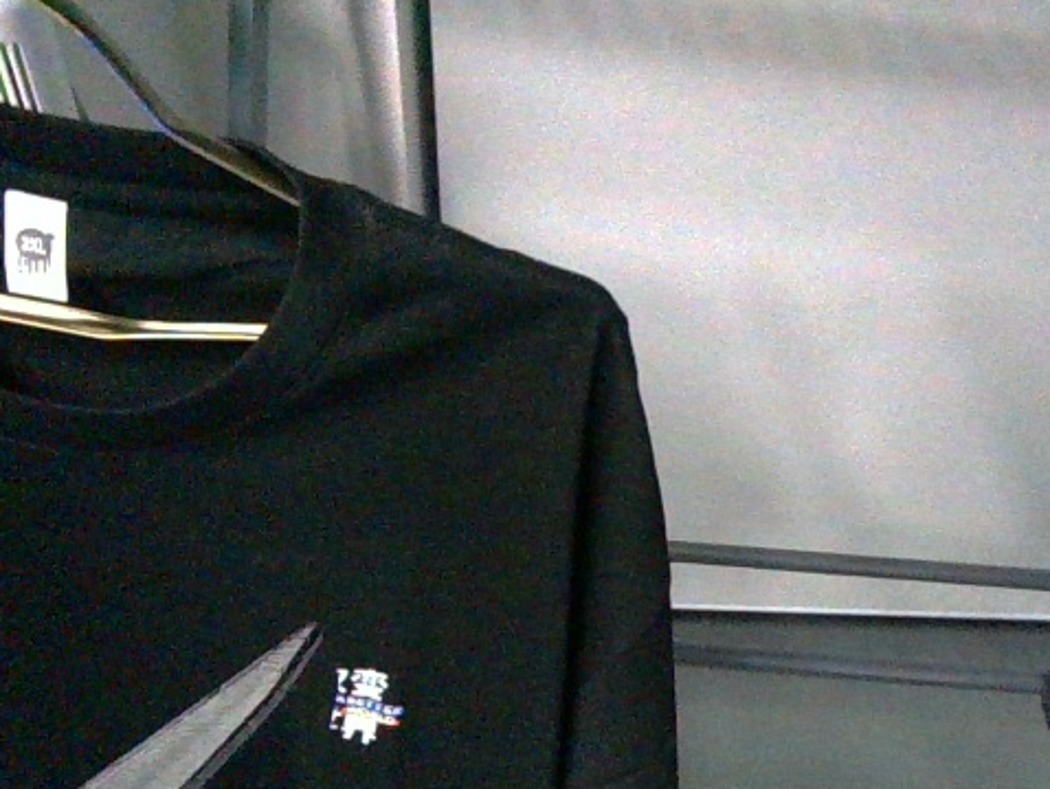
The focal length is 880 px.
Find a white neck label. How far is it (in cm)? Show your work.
Location: (31, 242)
Edges: (35, 194), (35, 297)
Span in the image = 297 - 194 = 103 px
Actual span ≈ 3.2 cm
Distance from the camera = focal length × actual span / span in the image = 880 × 3.2 / 103 = 27.3 cm
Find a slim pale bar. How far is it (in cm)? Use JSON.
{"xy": [97, 321], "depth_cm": 28.3}
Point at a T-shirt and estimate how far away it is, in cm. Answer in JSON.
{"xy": [409, 513], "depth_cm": 32.6}
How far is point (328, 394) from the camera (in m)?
0.30
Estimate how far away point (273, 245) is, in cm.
28.6
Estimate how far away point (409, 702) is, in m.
0.36
